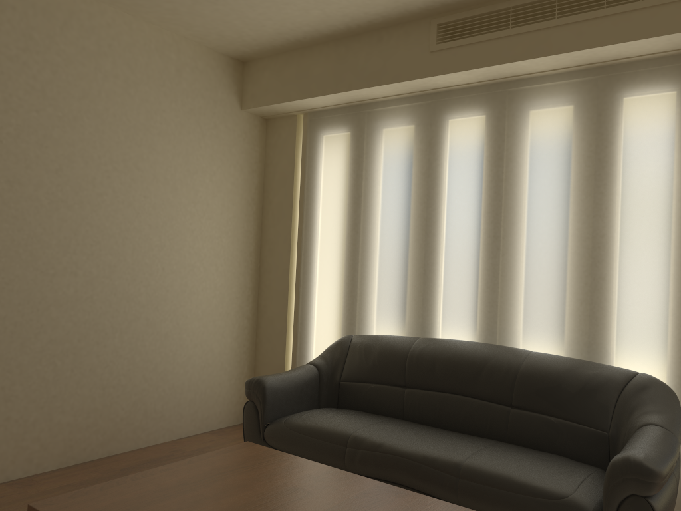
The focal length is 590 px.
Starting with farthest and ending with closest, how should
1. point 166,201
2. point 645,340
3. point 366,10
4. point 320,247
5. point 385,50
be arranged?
point 320,247, point 166,201, point 385,50, point 366,10, point 645,340

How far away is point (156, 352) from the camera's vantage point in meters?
4.27

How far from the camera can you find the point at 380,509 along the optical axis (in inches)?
83.5

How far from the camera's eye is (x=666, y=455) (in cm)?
247

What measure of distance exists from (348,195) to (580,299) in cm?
186

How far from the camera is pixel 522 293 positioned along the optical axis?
12.0 ft

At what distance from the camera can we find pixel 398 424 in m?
3.34

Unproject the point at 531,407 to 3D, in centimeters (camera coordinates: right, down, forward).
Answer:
(103, 82, 318)

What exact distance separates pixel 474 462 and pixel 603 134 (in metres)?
2.01

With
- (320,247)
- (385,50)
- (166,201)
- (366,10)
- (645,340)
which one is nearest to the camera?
(645,340)

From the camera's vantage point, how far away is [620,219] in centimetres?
335

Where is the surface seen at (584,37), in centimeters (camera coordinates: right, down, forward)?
(134, -120, 324)

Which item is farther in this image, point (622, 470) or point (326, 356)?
point (326, 356)

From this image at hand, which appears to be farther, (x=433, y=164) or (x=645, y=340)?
(x=433, y=164)

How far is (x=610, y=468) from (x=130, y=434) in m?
3.11

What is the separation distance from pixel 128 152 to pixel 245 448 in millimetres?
2296

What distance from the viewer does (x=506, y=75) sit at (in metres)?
3.71

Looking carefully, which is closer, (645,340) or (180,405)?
(645,340)

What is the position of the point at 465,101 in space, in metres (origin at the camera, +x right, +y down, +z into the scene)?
(0.84, -1.03, 3.96)

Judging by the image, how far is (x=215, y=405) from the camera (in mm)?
4725

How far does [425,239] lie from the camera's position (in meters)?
4.10

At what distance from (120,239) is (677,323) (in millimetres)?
3441

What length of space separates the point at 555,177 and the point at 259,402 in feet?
7.39
